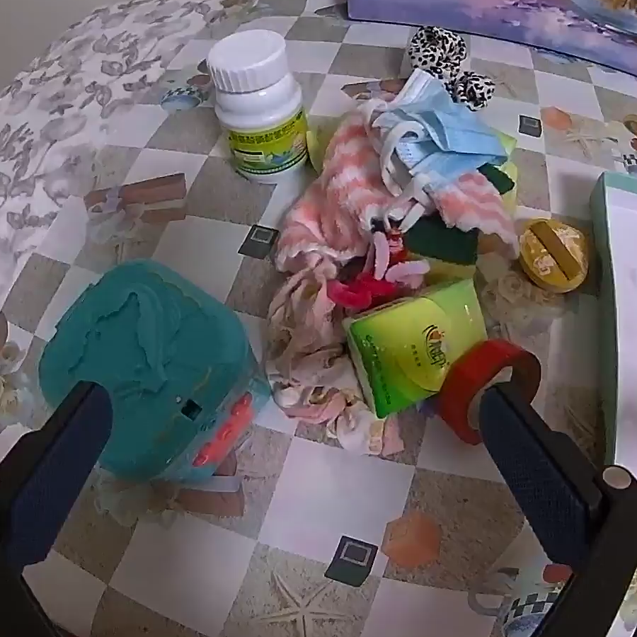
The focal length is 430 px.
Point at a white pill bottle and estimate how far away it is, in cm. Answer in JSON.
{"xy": [260, 114], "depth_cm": 26.0}
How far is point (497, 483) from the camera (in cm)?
18.7
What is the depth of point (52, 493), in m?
0.069
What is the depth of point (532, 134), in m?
0.310
